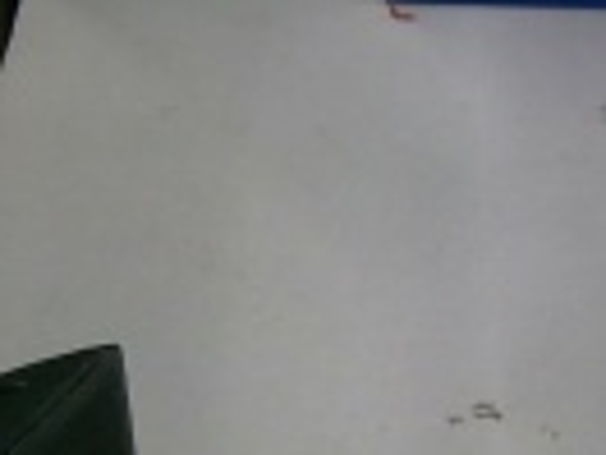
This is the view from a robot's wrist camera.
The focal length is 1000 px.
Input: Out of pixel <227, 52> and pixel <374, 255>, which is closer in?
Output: pixel <374, 255>
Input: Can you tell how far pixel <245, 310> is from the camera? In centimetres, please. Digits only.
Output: 31.9
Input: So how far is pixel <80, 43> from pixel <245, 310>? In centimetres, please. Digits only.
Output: 14.2
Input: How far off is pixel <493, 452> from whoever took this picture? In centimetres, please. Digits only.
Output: 27.9
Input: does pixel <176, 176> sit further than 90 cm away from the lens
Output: no
